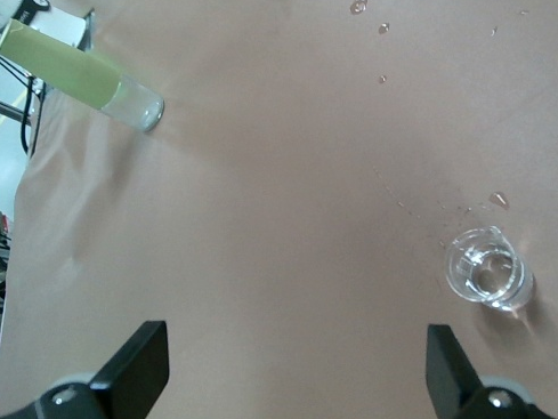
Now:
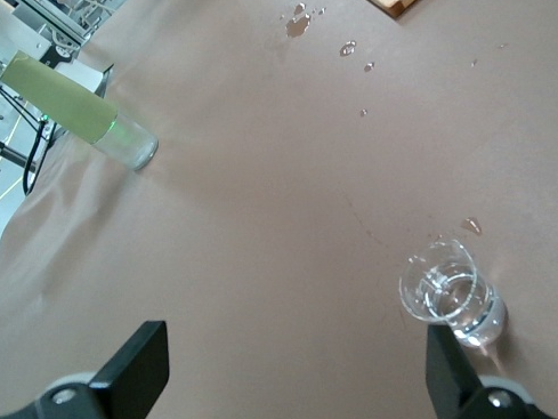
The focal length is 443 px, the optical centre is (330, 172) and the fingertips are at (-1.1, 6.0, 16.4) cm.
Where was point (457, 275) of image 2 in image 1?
[490, 250]
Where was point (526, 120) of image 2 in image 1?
[549, 95]
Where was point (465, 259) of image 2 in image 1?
[501, 241]
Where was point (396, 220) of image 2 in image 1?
[426, 193]
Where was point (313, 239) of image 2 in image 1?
[343, 209]
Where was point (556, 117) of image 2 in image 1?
out of view
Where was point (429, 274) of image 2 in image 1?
[467, 252]
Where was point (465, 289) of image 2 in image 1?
[497, 262]
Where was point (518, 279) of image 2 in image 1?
[544, 251]
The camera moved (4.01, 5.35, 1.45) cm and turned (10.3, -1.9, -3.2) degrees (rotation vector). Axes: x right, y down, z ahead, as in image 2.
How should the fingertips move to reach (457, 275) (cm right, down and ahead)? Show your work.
Match in image 1: (490, 250)
Lens distortion: small
With the camera's turn undone = (490, 250) rotated by (-10.3, 1.9, 3.2) degrees = (508, 347)
Shift in y = 347 − 275 = 72 px
Pixels from centre = 347 − 172 = 175 px
Depth = (focal length × move down − pixels from centre × move ahead) ÷ shift = (443 × 5.35 − 175 × 1.45) ÷ 72 = (2370.05 − 253.75) ÷ 72 = 2116.3 ÷ 72 = 29.4 cm
Right of the camera = (x − centre x) × depth ÷ focal length = (457 − 330) × 29.4 ÷ 443 = 8.4 cm
Down from the camera = (y − centre y) × depth ÷ focal length = (275 − 172) × 29.4 ÷ 443 = 6.8 cm
Offset = (right, down, depth) − fingertips = (8.4, 6.8, 29.4) − (-1.1, 6.0, 16.4) = (9.5, 0.8, 13.0) cm
Would the fingertips close on that exact spot? no
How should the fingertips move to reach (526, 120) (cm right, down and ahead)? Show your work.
Match in image 1: (549, 95)
Lens distortion: small
With the camera's turn undone = (549, 95) rotated by (-10.3, 1.9, 3.2) degrees = (566, 187)
Shift in y = 187 − 120 = 67 px
Pixels from centre = 187 − 172 = 15 px
Depth = (focal length × move down − pixels from centre × move ahead) ÷ shift = (443 × 5.35 − 15 × 1.45) ÷ 67 = (2370.05 − 21.75) ÷ 67 = 2348.3 ÷ 67 = 35.0 cm
Right of the camera ≈ 15.7 cm
Down from the camera ≈ -4.1 cm
Offset = (right, down, depth) − fingertips = (15.7, -4.1, 35.0) − (-1.1, 6.0, 16.4) = (16.8, -10.1, 18.6) cm
Would the fingertips close on that exact spot? no
